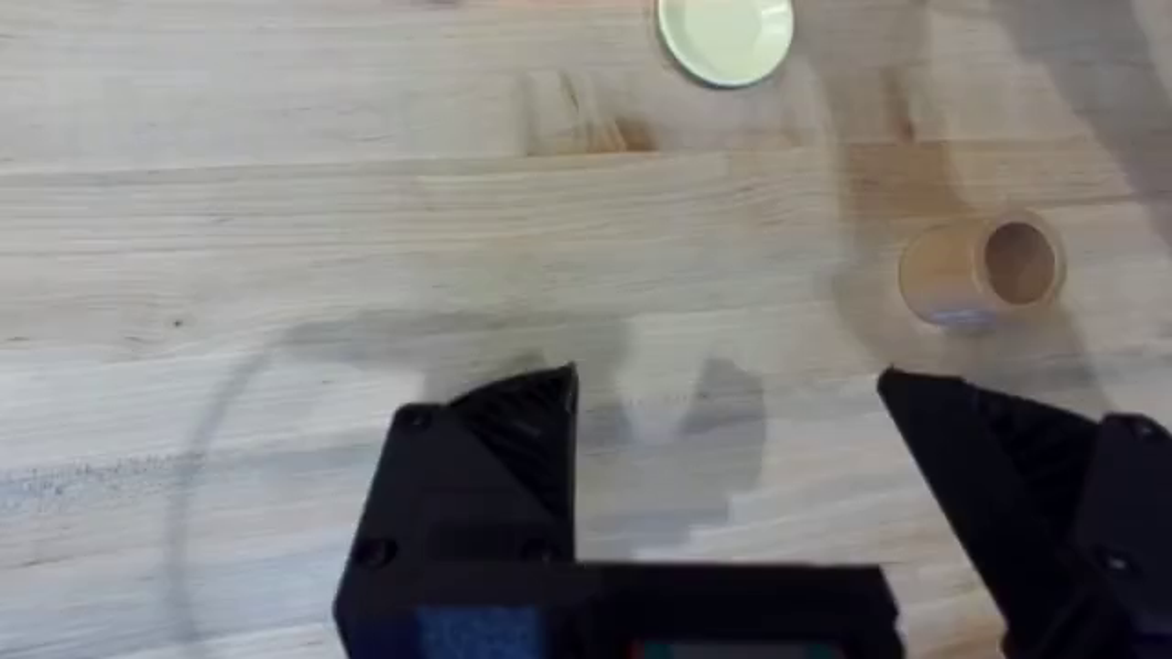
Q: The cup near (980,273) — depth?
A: It's about 0.345 m away.
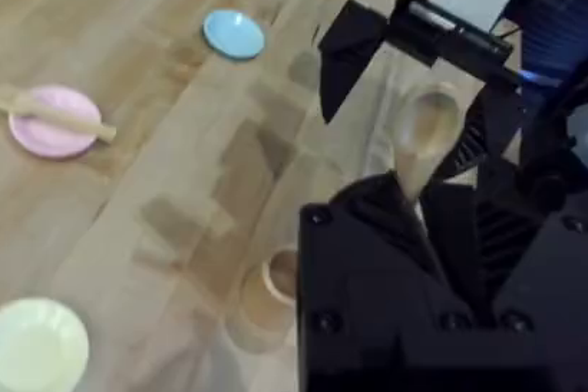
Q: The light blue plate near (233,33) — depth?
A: It's about 0.668 m away.
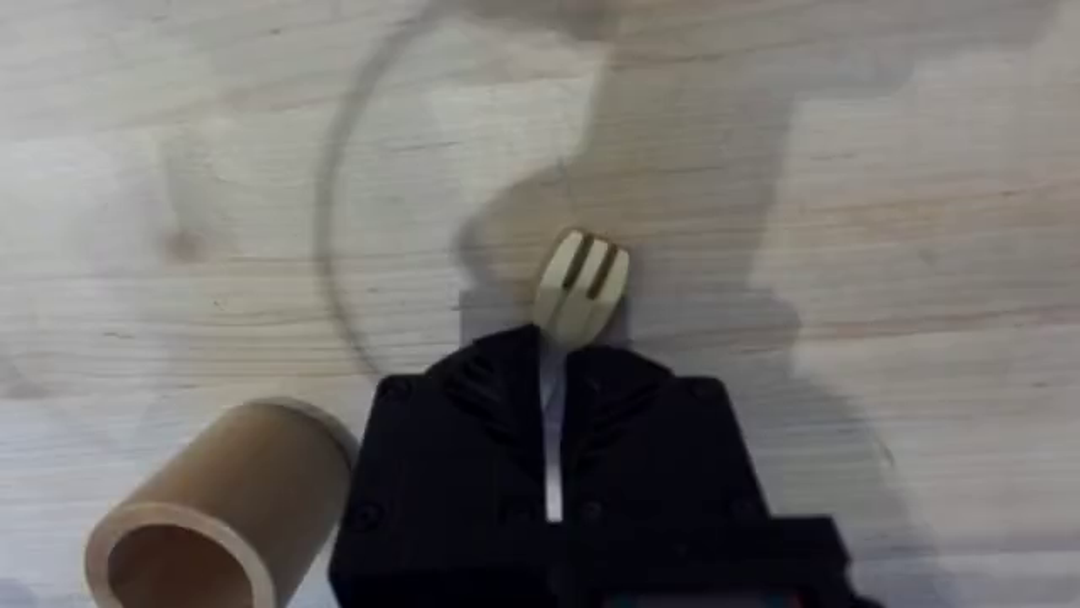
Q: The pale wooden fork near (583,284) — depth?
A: It's about 0.205 m away.
